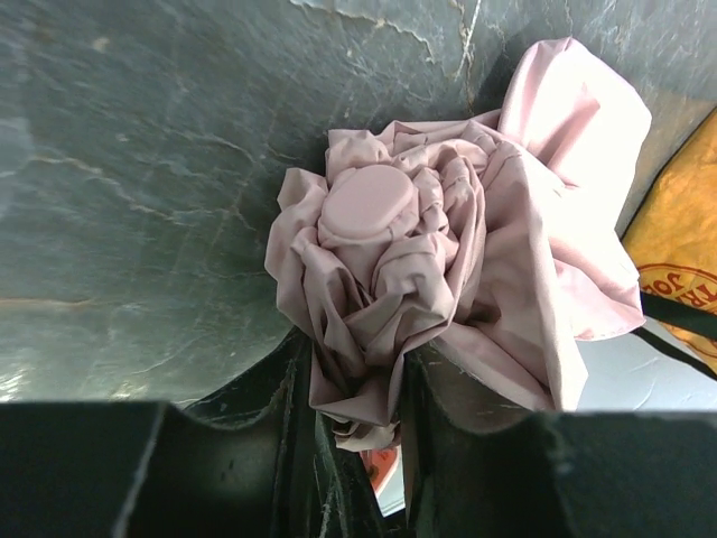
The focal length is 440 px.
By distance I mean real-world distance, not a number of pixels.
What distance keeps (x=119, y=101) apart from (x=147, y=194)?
19 millimetres

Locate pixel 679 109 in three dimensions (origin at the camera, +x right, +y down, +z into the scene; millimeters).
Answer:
(256, -131, 354)

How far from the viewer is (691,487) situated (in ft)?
0.100

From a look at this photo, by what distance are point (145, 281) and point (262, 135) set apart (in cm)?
4.2

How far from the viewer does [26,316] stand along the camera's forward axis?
85mm

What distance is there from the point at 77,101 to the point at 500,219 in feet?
0.344

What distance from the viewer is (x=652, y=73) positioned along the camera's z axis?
251 millimetres

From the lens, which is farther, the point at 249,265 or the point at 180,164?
the point at 249,265

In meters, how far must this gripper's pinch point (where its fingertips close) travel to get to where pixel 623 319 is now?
0.099

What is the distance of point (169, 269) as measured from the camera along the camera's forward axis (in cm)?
10.2

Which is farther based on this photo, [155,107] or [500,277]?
[500,277]

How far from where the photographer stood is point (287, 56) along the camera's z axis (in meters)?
0.089

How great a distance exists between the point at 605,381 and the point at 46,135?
0.820 m

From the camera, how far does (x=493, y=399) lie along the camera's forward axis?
80 mm

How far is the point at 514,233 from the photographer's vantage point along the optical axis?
126 mm

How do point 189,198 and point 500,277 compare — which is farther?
point 500,277

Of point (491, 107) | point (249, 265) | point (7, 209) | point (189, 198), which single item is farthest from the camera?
point (491, 107)

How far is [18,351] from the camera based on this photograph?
0.088m

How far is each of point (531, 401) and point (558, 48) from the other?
11.1 cm

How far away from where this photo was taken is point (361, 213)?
10.2 cm

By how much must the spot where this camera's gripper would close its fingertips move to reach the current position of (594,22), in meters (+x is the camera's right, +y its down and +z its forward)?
(0.091, -0.115, 0.019)

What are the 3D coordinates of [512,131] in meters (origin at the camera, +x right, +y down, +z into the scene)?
(0.049, -0.046, 0.144)

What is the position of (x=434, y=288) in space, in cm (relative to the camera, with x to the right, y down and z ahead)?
(1.6, 0.4, 10.0)

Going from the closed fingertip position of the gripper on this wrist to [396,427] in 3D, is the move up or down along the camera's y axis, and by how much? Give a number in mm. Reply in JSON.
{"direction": "down", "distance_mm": 25}

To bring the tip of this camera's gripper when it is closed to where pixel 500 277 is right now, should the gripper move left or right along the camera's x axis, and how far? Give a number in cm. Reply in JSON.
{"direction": "right", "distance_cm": 4.3}

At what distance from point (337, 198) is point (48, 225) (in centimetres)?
5.7

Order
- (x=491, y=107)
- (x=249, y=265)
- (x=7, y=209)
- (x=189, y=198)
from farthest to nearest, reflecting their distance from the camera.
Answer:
(x=491, y=107)
(x=249, y=265)
(x=189, y=198)
(x=7, y=209)
